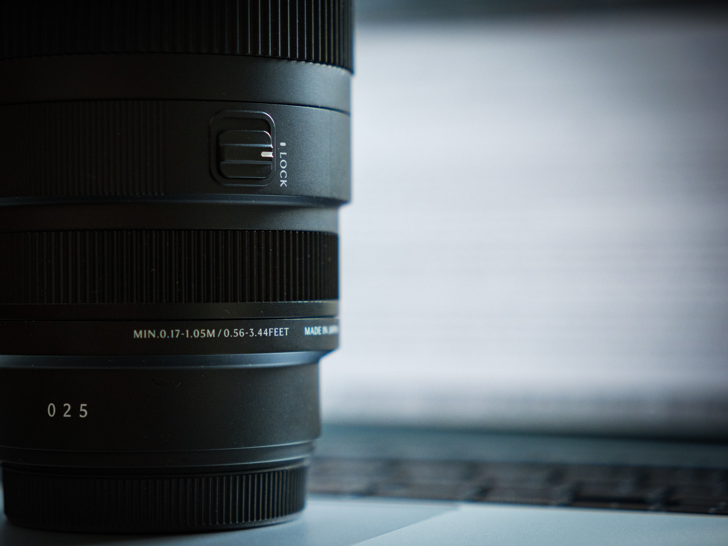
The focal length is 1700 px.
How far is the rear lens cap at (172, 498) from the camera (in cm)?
31.3
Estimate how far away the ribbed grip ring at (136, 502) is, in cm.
31.3
